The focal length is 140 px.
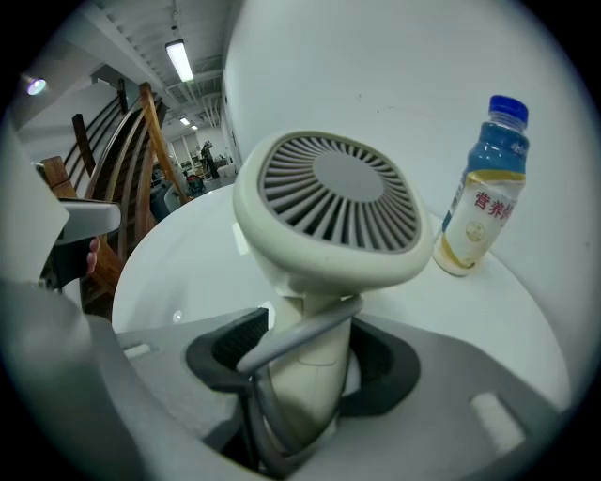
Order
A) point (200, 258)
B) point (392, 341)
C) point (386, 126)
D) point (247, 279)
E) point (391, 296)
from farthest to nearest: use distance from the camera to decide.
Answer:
point (386, 126)
point (200, 258)
point (247, 279)
point (391, 296)
point (392, 341)

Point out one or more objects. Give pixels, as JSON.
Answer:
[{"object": "grey cord", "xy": [293, 337]}]

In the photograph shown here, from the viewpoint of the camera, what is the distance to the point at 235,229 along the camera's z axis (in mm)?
252

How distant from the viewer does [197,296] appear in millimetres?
153

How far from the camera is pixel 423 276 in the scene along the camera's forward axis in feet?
0.456

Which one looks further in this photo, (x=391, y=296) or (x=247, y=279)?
(x=247, y=279)

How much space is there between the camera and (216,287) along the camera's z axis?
0.163m

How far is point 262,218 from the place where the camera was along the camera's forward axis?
45mm

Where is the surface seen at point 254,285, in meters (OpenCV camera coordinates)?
(-0.058, 0.055, 0.162)

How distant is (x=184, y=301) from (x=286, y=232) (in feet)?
0.662

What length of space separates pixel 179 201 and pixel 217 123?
150.24 inches

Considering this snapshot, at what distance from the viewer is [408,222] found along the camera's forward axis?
0.055 m

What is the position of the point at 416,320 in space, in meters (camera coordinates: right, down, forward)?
(0.115, 0.082, 0.107)

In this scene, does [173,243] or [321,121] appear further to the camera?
[321,121]

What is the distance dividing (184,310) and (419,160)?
464mm

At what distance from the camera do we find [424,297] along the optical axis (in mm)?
121

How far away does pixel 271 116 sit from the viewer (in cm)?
68.6

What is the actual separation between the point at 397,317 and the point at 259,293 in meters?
0.150
